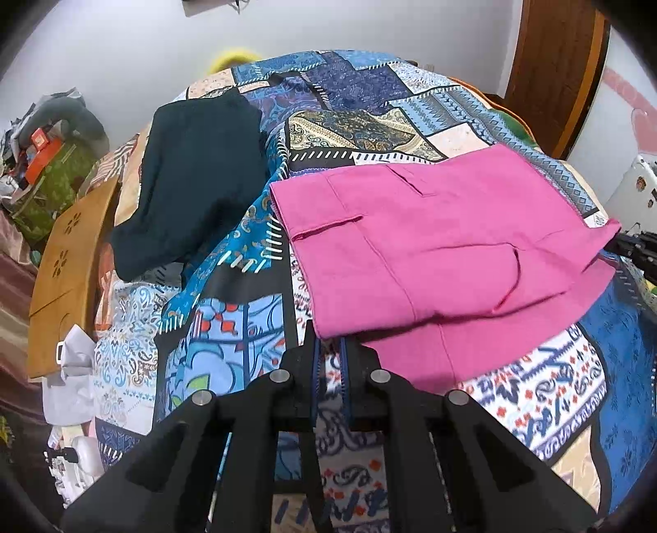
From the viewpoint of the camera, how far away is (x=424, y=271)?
133 millimetres

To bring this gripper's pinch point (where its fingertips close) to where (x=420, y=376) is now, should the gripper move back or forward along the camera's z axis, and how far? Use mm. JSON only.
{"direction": "back", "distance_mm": 28}

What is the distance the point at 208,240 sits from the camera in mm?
266

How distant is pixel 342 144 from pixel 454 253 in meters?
0.233

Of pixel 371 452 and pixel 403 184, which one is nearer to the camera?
pixel 371 452

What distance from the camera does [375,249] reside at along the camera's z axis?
14.7 cm

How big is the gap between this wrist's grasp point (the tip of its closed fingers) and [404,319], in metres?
0.040

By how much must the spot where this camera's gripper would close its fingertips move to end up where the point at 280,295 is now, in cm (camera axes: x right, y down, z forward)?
(-3.2, -1.4, 3.2)

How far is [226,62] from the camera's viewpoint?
941 mm

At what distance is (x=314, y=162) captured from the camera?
0.287 meters

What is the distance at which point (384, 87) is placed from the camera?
46.5 cm

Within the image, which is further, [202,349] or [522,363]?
[202,349]

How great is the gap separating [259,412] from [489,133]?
1.671 feet

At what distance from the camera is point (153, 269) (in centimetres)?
28.9

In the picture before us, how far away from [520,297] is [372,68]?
62.3cm

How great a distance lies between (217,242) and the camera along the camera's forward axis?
0.896ft

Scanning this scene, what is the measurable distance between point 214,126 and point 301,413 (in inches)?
15.70

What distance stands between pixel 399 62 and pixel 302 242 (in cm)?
63.1

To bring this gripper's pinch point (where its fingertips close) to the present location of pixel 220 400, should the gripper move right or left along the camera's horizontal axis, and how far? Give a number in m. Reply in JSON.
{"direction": "left", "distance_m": 0.035}

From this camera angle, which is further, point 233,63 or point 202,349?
point 233,63

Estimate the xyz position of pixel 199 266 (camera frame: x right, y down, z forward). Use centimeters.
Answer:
(-16.6, 0.3, 29.2)

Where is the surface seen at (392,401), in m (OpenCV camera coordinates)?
(0.019, 0.040, 0.065)

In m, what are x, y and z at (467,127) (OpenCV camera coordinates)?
(0.255, -0.251, 0.364)

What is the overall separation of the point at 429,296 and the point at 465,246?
5.8 cm

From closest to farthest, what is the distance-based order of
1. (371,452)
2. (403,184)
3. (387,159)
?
(371,452)
(403,184)
(387,159)

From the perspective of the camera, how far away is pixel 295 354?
0.093 meters

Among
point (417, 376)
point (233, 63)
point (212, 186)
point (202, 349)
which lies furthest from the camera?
point (233, 63)
